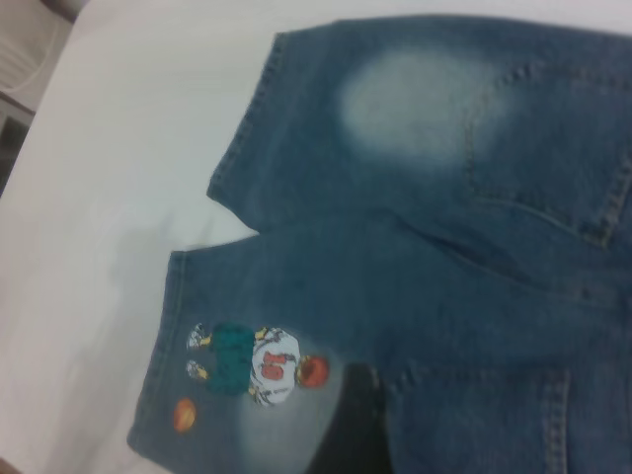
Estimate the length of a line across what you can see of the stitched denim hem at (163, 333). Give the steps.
Real span ≈ 18.0 cm
Edges: (136, 450), (183, 252)
Span in pixels = √((183 − 136)² + (450 − 252)²) = 204 px
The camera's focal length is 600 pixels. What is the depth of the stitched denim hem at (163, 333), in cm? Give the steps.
Distance from the camera = focal length × real span / span in pixels = 600 × 18.0 / 204 = 52.9 cm
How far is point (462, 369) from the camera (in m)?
0.381
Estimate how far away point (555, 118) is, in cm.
40.6
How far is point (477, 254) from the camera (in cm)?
39.5
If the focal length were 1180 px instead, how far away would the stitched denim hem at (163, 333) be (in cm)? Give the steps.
Distance from the camera = focal length × real span / span in pixels = 1180 × 18.0 / 204 = 104.1 cm
